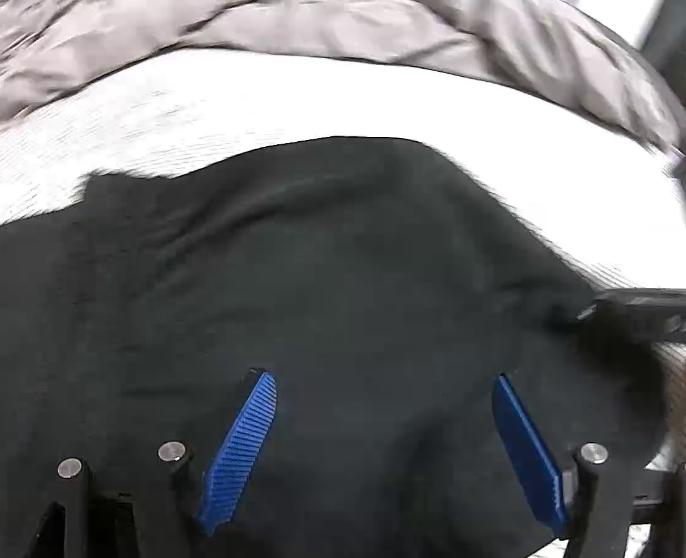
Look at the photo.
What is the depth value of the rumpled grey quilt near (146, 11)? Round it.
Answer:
42 cm.
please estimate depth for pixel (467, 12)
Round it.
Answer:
53 cm.
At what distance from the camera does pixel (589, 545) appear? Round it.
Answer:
4 cm.
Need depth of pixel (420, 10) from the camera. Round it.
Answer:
54 cm.
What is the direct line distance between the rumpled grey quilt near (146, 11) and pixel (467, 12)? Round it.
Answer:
53 cm.
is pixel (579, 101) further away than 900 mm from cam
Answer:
No.
